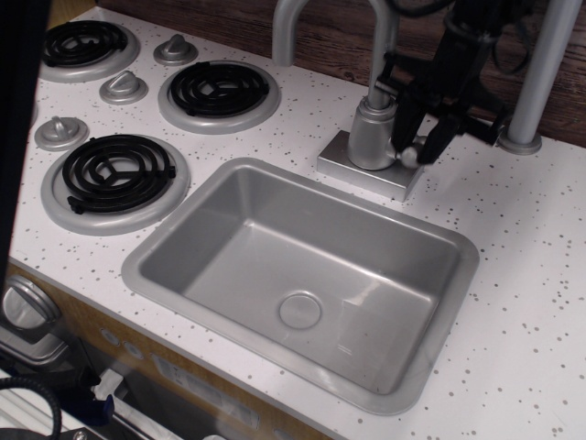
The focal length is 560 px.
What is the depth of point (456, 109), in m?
0.408
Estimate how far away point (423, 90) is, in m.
0.421
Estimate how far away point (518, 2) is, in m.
0.346
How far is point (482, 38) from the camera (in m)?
0.363
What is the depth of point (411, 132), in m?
0.447
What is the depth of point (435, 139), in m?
0.421
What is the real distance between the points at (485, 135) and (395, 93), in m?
0.075
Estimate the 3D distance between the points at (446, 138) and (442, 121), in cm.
1.4
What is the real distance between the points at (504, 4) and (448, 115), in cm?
8.5
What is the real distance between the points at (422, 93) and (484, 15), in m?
0.081
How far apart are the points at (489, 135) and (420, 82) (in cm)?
6.5
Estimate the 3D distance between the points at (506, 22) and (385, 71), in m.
0.095
